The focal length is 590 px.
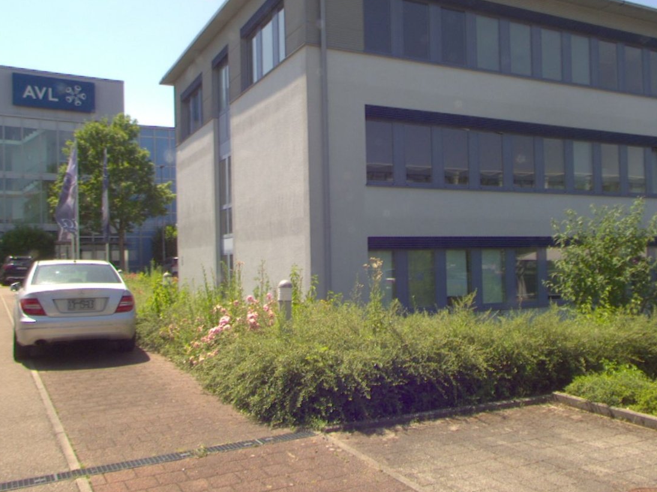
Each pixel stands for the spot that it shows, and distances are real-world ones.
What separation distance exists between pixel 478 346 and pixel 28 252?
125 ft

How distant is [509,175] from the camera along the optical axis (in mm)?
17207

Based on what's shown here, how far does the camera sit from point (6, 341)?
10.2m

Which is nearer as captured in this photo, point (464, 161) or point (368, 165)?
point (368, 165)

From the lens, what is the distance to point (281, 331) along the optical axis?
20.6ft

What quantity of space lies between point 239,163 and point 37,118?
1213 inches

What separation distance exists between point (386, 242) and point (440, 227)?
1732 mm

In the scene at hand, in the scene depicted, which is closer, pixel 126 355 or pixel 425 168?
pixel 126 355

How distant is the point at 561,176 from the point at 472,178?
3.38 metres

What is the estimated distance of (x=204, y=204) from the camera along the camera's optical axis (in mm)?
22152

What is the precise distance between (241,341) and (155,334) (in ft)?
11.2

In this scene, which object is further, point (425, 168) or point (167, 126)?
point (167, 126)

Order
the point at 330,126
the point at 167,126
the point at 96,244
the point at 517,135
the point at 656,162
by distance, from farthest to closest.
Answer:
the point at 167,126
the point at 96,244
the point at 656,162
the point at 517,135
the point at 330,126

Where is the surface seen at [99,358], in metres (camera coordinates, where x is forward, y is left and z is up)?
(8.59, 3.41, -1.61)

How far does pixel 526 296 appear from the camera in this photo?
17.7 m

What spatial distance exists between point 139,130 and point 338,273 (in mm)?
28018

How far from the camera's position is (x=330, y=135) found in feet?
47.0

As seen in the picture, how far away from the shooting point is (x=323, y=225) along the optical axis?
14167mm

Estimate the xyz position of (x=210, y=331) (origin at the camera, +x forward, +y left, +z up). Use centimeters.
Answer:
(800, 162, -113)

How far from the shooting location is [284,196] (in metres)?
15.4

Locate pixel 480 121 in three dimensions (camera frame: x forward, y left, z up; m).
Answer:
(16.55, -4.17, 3.31)

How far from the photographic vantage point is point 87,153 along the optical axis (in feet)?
119

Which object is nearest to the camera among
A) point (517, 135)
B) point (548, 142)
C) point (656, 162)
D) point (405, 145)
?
point (405, 145)
